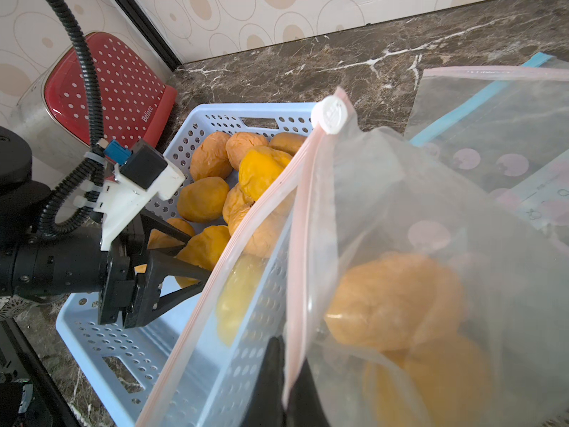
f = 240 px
(1) Along the viewing direction, how far away is point <554, 106>? I need it in centimeters. Tell me briefly.
Solution: In camera coordinates, point <554, 106> has a depth of 24.7 cm.
(2) Which of point <172, 18> and point <118, 314> is the camera farther from? Use a full sentence.
Solution: Of point <172, 18> and point <118, 314>, the one sitting further away is point <172, 18>.
(3) Say the depth of point <115, 350>. I need it in centimeters. Tell me briefly.
Solution: The depth at point <115, 350> is 27.8 cm.
(4) I'm wondering how far point <554, 106> is from point <115, 350>. I need it in centimeters. Use a full sentence.
Solution: Point <554, 106> lies at a distance from point <115, 350> of about 54.1 cm.
